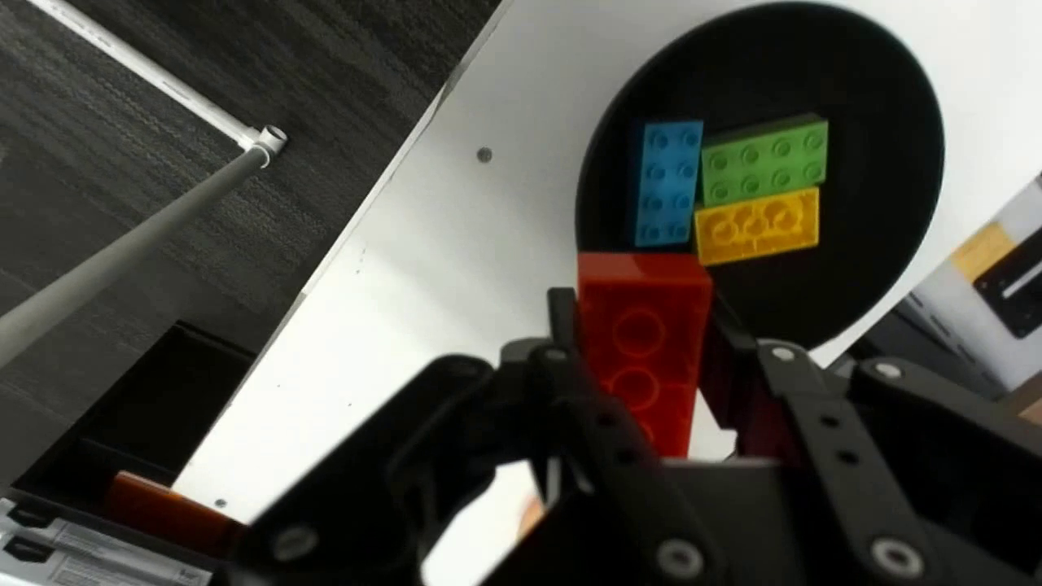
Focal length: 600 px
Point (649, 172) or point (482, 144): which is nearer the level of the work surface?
Point (482, 144) is lower.
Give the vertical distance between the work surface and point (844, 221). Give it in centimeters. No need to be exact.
Its height is 3 centimetres.
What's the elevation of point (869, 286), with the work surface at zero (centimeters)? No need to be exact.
It's 6 centimetres up.
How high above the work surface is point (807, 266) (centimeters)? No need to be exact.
It's 3 centimetres up.
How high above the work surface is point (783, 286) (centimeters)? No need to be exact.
It's 3 centimetres up.
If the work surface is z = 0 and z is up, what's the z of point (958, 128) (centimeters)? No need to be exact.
It's 0 centimetres up.
